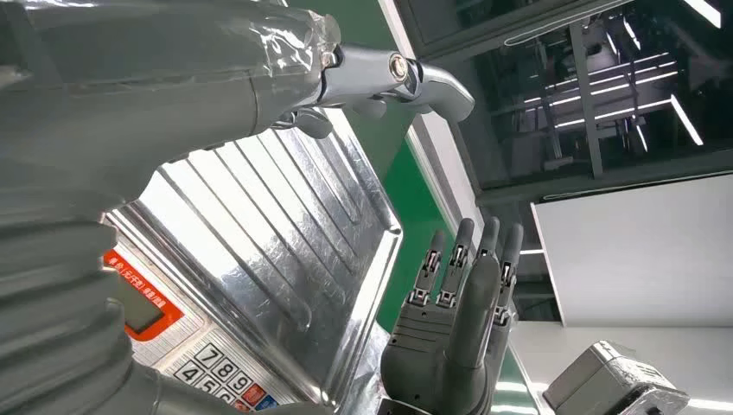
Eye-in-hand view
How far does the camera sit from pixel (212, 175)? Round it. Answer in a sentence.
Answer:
Seen from the camera, pixel (212, 175) lies at a depth of 26 cm.
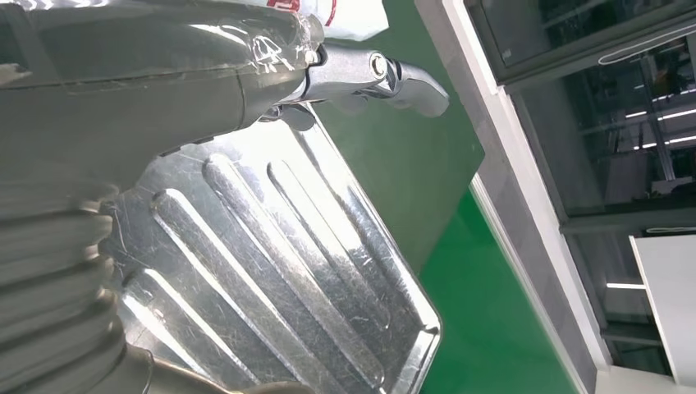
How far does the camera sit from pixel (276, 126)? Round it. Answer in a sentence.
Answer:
Seen from the camera, pixel (276, 126) lies at a depth of 31 cm.
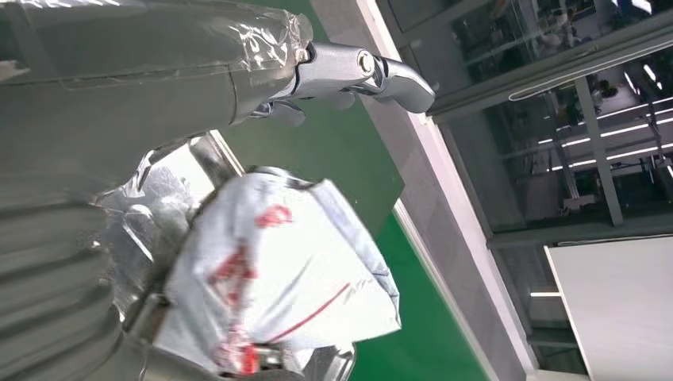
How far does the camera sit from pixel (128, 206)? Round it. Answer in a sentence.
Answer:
Seen from the camera, pixel (128, 206) lies at a depth of 28 cm.
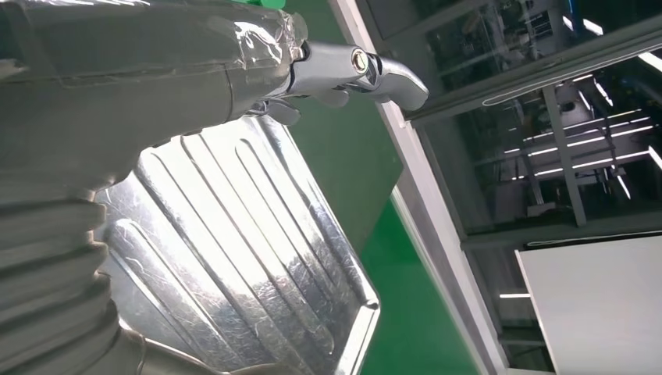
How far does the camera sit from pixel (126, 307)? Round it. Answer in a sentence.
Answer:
Seen from the camera, pixel (126, 307) lies at a depth of 21 cm.
